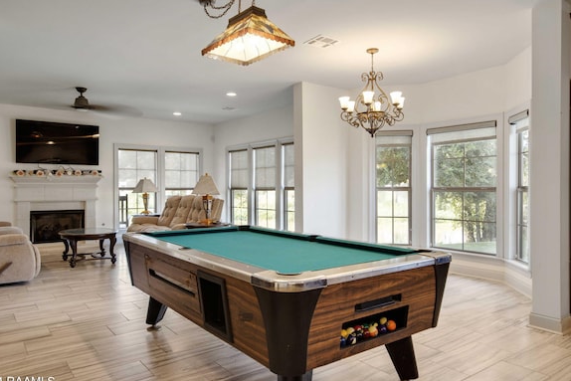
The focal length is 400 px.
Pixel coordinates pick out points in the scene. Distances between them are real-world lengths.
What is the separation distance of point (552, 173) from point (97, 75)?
5314mm

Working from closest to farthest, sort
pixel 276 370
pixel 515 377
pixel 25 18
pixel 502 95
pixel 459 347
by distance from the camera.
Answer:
pixel 276 370 < pixel 515 377 < pixel 459 347 < pixel 25 18 < pixel 502 95

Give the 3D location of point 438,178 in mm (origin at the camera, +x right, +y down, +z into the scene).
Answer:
(2178, -171, 5743)

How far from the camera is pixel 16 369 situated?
264 cm

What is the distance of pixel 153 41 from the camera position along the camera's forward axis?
13.5ft

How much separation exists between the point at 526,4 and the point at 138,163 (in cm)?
743

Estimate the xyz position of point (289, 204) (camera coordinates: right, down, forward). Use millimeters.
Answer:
(81, 257, 7447)

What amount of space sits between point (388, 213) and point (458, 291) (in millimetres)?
1770

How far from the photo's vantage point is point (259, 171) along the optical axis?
820 centimetres

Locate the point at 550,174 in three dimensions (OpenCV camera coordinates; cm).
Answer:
(217, -13, 330)

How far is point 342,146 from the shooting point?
606cm

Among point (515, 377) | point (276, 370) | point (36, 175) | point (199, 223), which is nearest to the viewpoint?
point (276, 370)

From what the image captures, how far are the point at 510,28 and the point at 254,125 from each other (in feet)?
17.3

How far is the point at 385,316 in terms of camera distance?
215cm

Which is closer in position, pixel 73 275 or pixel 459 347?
pixel 459 347

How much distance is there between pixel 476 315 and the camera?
12.2ft

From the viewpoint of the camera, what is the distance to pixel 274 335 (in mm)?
1674

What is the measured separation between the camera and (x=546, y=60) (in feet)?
10.9

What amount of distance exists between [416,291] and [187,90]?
503 cm

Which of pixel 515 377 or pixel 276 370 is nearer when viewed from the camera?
pixel 276 370

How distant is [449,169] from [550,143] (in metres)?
2.31

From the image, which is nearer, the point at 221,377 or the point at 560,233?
the point at 221,377

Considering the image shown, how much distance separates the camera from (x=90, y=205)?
7.90 meters
